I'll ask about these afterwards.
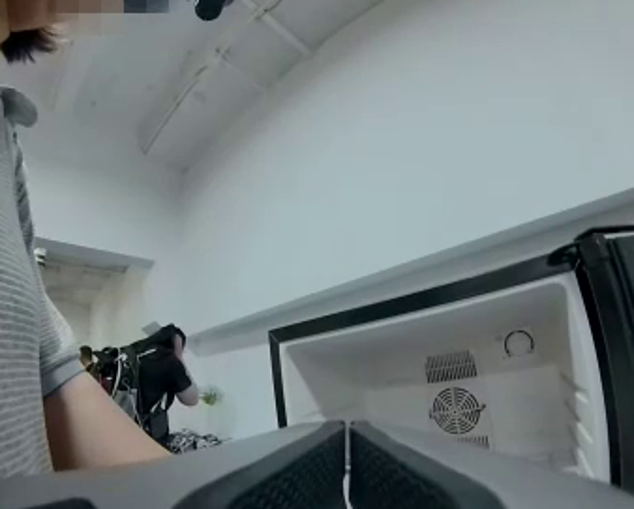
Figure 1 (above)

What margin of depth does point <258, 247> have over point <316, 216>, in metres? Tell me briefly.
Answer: 0.24 m, approximately.
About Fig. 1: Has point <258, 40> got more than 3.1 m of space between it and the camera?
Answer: nope
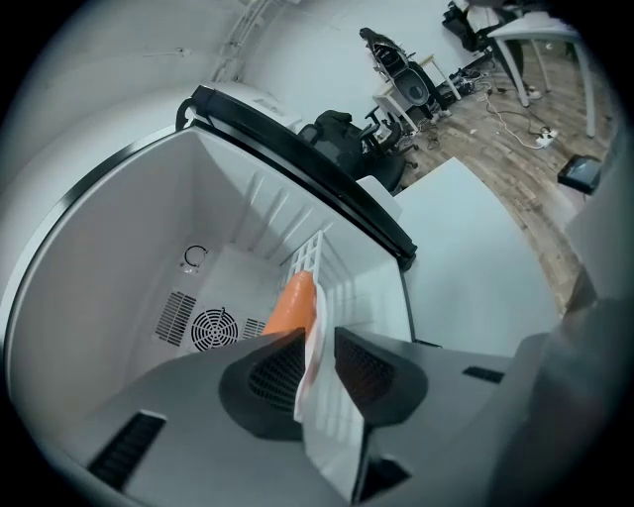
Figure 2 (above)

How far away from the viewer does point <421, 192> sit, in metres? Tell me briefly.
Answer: Close to 0.35 m.
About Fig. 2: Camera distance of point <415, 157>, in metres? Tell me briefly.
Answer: Roughly 1.48 m.
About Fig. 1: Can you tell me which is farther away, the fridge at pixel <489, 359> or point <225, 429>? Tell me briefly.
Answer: I'd go with point <225, 429>.
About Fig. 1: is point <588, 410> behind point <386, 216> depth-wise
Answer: nope
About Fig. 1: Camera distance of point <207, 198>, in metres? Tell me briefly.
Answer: Close to 2.17 m.
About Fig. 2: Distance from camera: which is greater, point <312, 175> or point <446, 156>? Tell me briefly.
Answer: The farther one is point <446, 156>.
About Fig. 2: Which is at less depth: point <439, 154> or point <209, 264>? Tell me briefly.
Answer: I'd say point <209, 264>.
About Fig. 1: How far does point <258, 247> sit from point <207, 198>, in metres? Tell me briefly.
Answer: roughly 0.88 m
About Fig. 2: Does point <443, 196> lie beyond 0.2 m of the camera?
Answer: yep
